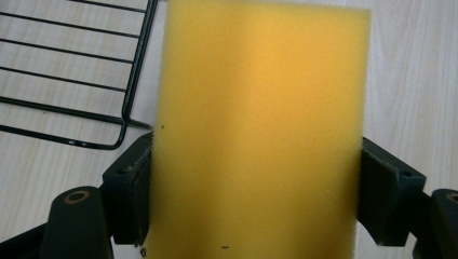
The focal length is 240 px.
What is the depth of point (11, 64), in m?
0.180
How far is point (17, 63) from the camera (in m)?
0.180
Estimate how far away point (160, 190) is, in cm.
7.4
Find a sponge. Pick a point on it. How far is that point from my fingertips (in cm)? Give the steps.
Where the fingertips would meet: pixel (249, 145), depth ≈ 11.4 cm
Sponge: pixel (259, 134), depth ≈ 7.1 cm
Ahead = object depth - fingertip depth = 7.1 - 11.4 = -4.3 cm
Right of the fingertips ≈ 0.0 cm
Down from the fingertips ≈ -0.6 cm
Total distance = √(ahead² + right² + down²) = √((-4.3)² + 0.0² + (-0.6)²) = 4.3 cm
